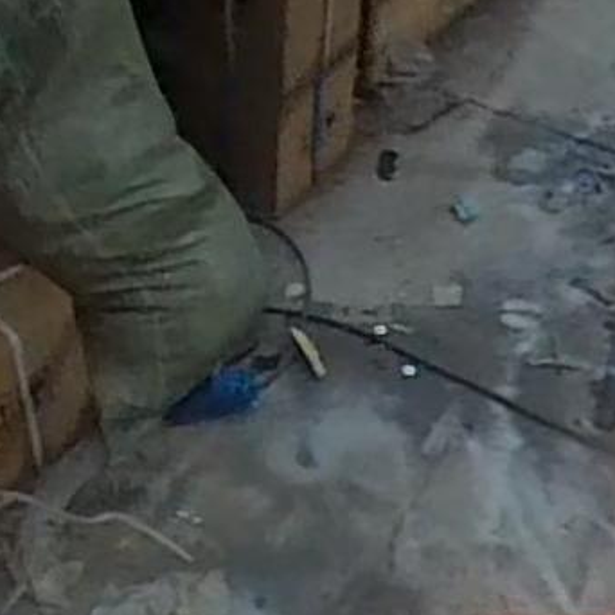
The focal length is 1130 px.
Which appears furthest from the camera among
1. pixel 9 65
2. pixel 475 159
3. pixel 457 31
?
pixel 457 31

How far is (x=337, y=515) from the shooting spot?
172.0cm

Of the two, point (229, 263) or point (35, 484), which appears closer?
point (35, 484)

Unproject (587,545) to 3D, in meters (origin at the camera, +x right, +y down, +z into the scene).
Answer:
(0.406, 0.345, 1.676)

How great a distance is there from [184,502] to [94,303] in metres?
0.328

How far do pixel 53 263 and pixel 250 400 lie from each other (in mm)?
405

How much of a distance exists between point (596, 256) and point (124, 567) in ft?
3.363

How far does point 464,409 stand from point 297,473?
0.975 ft

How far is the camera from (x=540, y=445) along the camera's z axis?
1.804m

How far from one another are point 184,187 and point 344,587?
63.7 cm

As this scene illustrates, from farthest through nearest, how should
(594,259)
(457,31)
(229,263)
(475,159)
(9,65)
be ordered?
(457,31) > (475,159) > (594,259) > (229,263) > (9,65)

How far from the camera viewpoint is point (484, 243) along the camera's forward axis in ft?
6.941

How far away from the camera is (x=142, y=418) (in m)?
1.791

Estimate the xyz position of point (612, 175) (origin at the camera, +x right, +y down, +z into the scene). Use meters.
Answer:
(0.608, -0.263, 2.247)

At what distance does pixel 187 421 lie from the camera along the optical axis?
1.814 m

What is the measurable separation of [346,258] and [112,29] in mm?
698

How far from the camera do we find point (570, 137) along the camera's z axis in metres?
2.348

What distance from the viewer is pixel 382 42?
2.342 metres

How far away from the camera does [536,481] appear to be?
5.775 ft

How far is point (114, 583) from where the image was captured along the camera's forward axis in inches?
63.00

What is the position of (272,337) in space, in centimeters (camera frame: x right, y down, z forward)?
(-6.0, 5.0, 193.4)

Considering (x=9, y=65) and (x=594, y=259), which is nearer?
(x=9, y=65)

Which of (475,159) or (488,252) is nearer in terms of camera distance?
(488,252)
